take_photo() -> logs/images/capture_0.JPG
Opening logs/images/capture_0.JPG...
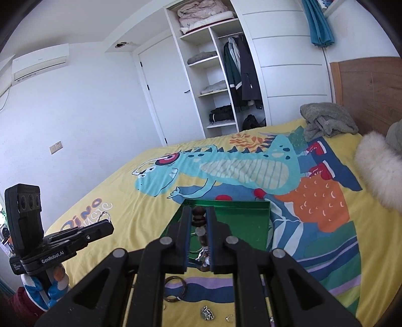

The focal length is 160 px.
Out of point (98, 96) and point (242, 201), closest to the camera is point (242, 201).
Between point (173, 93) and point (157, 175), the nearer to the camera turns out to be point (157, 175).
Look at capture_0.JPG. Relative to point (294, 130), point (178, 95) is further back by 1.32 m.
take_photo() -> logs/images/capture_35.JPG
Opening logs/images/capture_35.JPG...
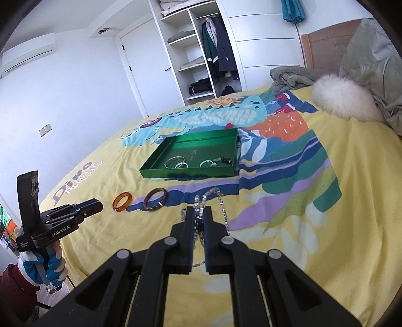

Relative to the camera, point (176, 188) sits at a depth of 0.40 m.
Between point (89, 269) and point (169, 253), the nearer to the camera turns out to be point (169, 253).
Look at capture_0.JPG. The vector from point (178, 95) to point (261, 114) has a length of 1.29 m.
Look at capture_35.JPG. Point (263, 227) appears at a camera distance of 0.24 m.
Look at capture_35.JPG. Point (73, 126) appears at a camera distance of 1.42 m.
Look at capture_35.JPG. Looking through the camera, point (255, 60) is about 1.19 m away.
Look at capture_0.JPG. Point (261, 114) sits 1.62 m from the camera.
